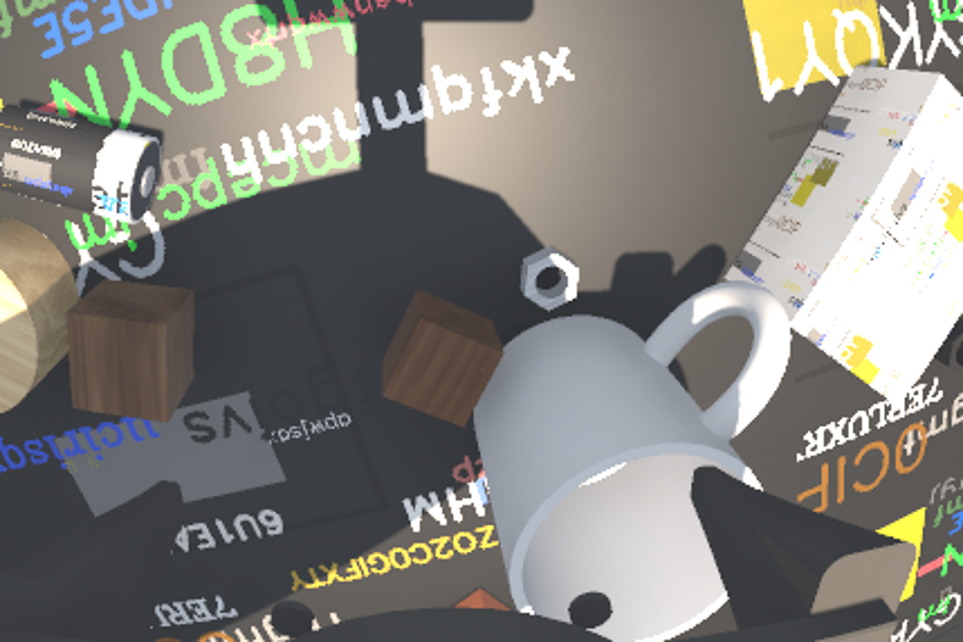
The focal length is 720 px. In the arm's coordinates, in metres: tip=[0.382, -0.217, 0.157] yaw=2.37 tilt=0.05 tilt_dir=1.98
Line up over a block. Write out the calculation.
Block: at (441, 358)
Going straight down, the gripper lands at: (422, 355)
Offset right in the picture ~ 0.006 m
Offset up in the picture ~ -0.001 m
Picture right, in the arm's axes = (cos(yaw), sin(yaw)) = (cos(2.37), sin(2.37)) = (-0.717, 0.697)
Picture up, in the arm's axes = (-sin(yaw), cos(yaw)) = (-0.697, -0.717)
Move = offset right * picture right + offset up * picture up = 0.006 * (-0.717, 0.697) + (-0.001) * (-0.697, -0.717) = (-0.004, 0.005) m
Goal = tip + move = (0.382, -0.217) + (-0.004, 0.005) = (0.378, -0.212) m
Length of the move = sqrt((-0.004)**2 + 0.005**2) = 0.006 m
Lined up to begin with (within 0.02 m)? 0.006 < 0.02, so yes
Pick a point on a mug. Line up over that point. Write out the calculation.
Mug: at (602, 418)
Going straight down, the gripper lands at: (422, 355)
Offset right in the picture ~ 0.042 m
Offset up in the picture ~ -0.003 m
Picture right, in the arm's axes = (cos(yaw), sin(yaw)) = (cos(2.37), sin(2.37)) = (-0.717, 0.697)
Picture up, in the arm's axes = (-sin(yaw), cos(yaw)) = (-0.697, -0.717)
Move = offset right * picture right + offset up * picture up = 0.042 * (-0.717, 0.697) + (-0.003) * (-0.697, -0.717) = (-0.028, 0.031) m
Goal = tip + move = (0.382, -0.217) + (-0.028, 0.031) = (0.354, -0.186) m
Length of the move = sqrt((-0.028)**2 + 0.031**2) = 0.042 m
Lined up to begin with (within 0.02 m)? 0.042 >= 0.02, so no
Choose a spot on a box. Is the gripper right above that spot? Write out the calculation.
Box: at (887, 225)
Going straight down, the gripper lands at: (422, 355)
Offset right in the picture ~ 0.133 m
Offset up in the picture ~ 0.038 m
Picture right, in the arm's axes = (cos(yaw), sin(yaw)) = (cos(2.37), sin(2.37)) = (-0.717, 0.697)
Picture up, in the arm's axes = (-sin(yaw), cos(yaw)) = (-0.697, -0.717)
Move = offset right * picture right + offset up * picture up = 0.133 * (-0.717, 0.697) + 0.038 * (-0.697, -0.717) = (-0.122, 0.065) m
Goal = tip + move = (0.382, -0.217) + (-0.122, 0.065) = (0.260, -0.152) m
Length of the move = sqrt((-0.122)**2 + 0.065**2) = 0.138 m
Lined up (within 0.02 m)? 0.138 >= 0.02, so no
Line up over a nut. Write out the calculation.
Nut: at (560, 290)
Going straight down, the gripper lands at: (422, 355)
Offset right in the picture ~ 0.045 m
Offset up in the picture ~ 0.010 m
Picture right, in the arm's axes = (cos(yaw), sin(yaw)) = (cos(2.37), sin(2.37)) = (-0.717, 0.697)
Picture up, in the arm's axes = (-sin(yaw), cos(yaw)) = (-0.697, -0.717)
Move = offset right * picture right + offset up * picture up = 0.045 * (-0.717, 0.697) + 0.010 * (-0.697, -0.717) = (-0.039, 0.024) m
Goal = tip + move = (0.382, -0.217) + (-0.039, 0.024) = (0.343, -0.193) m
Length of the move = sqrt((-0.039)**2 + 0.024**2) = 0.046 m
Lined up to begin with (within 0.02 m)? 0.046 >= 0.02, so no
